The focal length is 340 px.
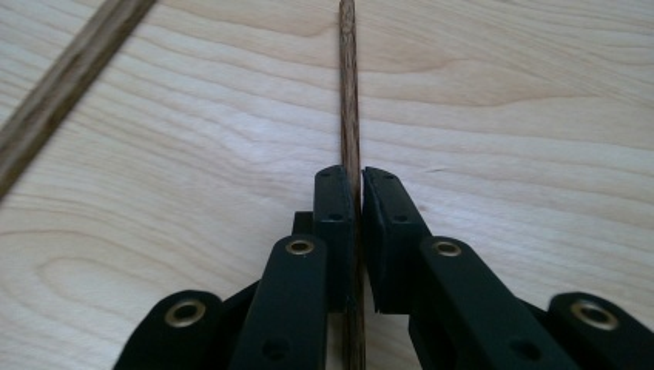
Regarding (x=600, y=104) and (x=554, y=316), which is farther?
(x=600, y=104)

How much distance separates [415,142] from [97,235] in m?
0.113

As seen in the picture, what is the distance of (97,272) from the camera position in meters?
0.103

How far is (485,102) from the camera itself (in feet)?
0.437

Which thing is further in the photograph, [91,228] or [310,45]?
[310,45]

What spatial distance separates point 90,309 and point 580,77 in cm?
20.0

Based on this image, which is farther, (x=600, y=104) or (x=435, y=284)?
(x=600, y=104)

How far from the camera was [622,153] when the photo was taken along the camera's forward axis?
12.7 cm

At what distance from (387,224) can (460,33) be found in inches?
4.47

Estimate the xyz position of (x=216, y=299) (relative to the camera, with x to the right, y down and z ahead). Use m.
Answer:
(-0.020, 0.021, 0.062)

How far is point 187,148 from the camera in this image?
120mm

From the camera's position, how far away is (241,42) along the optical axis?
5.48 inches

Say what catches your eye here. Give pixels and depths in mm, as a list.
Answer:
- wooden stick (349, 93): 131 mm

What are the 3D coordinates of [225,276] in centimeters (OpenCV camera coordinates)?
(-3.1, 2.9, 10.5)

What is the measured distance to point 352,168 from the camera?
111 millimetres

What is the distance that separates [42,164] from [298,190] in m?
0.090

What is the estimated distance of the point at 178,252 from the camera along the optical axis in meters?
0.107

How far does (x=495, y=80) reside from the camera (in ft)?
0.451
